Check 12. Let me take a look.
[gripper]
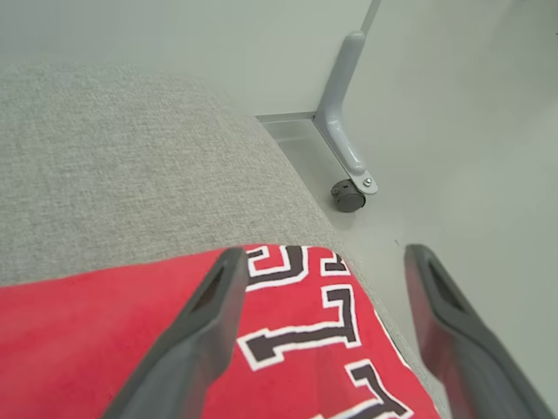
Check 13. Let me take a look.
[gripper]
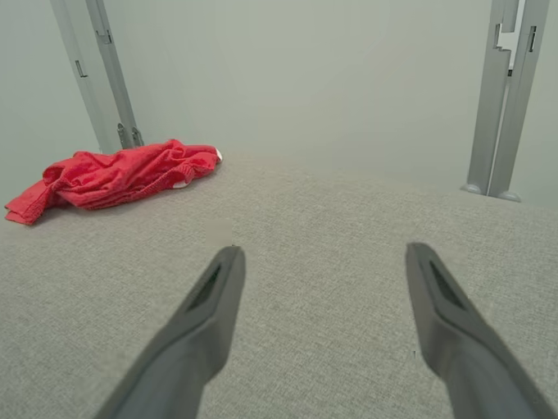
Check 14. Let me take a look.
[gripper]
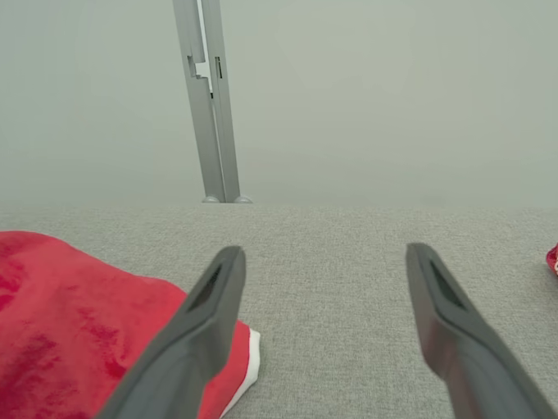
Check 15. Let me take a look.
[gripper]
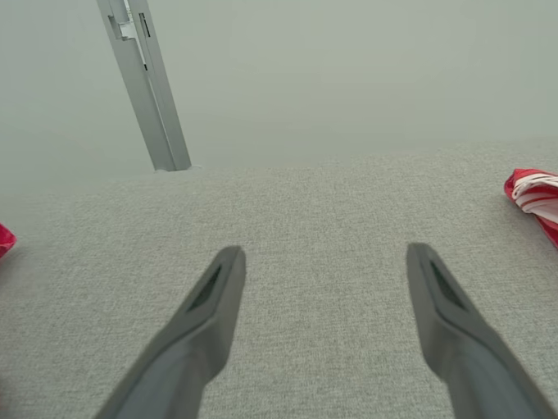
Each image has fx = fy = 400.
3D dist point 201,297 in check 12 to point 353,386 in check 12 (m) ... 0.084
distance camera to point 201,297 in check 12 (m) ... 0.090
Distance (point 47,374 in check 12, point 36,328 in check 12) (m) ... 0.016
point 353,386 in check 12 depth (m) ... 0.145
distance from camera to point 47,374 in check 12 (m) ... 0.109
